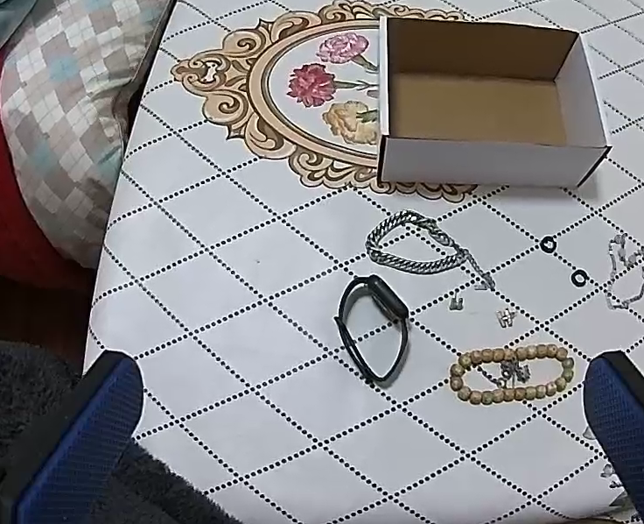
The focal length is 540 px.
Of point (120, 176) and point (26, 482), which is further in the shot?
point (120, 176)

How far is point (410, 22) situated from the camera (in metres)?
0.40

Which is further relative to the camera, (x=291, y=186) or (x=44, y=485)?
(x=291, y=186)

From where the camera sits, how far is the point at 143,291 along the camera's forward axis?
16.09 inches

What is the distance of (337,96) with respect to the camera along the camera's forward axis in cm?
46.0

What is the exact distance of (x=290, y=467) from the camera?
36.5 cm

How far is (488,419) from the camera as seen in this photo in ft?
1.21

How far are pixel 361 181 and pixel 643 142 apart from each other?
0.908 ft

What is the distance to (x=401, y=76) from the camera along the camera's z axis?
461 mm

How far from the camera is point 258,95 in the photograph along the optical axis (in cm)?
46.3

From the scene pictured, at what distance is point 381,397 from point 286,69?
299mm

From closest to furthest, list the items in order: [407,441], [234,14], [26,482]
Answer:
[26,482]
[407,441]
[234,14]

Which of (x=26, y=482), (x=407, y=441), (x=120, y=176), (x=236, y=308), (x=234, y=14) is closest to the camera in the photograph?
(x=26, y=482)

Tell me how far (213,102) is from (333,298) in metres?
0.21

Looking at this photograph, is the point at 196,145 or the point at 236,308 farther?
the point at 196,145

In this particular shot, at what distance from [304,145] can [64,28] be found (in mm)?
275

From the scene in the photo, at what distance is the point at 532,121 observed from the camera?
44.3 cm

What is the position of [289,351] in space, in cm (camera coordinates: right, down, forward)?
(-2.4, 6.6, 39.2)

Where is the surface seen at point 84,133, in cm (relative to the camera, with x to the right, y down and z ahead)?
(-22.2, -11.3, 45.3)

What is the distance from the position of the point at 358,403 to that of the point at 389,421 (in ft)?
0.09

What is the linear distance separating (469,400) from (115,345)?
0.27m

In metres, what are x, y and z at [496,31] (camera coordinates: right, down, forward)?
(0.147, -0.193, 0.406)

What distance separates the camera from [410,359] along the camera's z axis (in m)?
0.39
